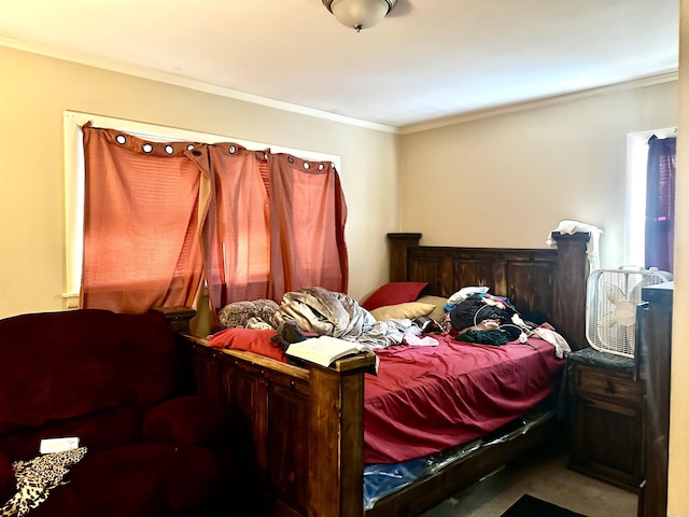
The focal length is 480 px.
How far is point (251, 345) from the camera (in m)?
2.340
